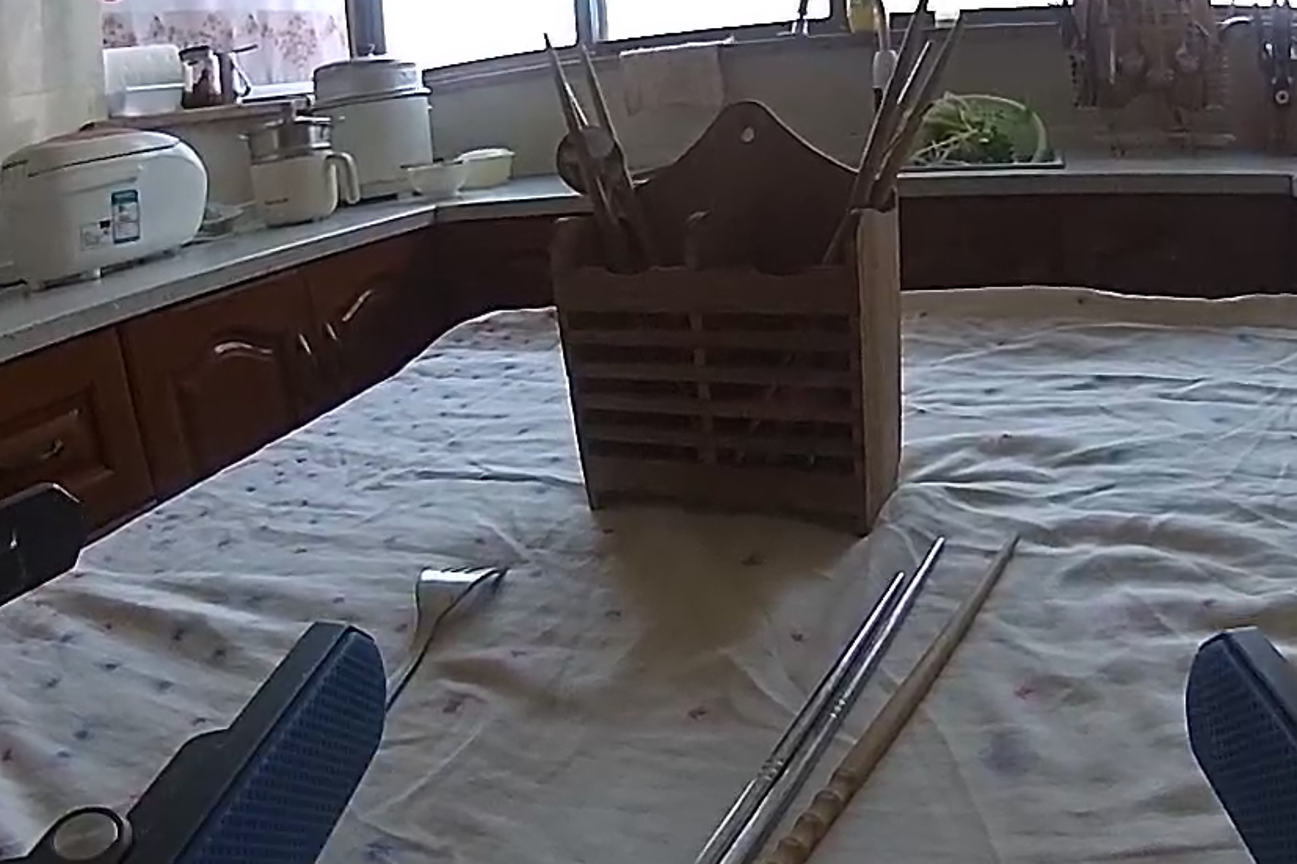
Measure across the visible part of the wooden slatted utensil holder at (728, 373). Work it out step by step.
Physical size: about 18.9 cm
Opposite edges: (726, 108), (726, 508)
Apparent size = 508 - 108 = 400 px
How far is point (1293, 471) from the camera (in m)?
0.416
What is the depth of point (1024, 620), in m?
0.326
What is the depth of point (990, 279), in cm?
141.3
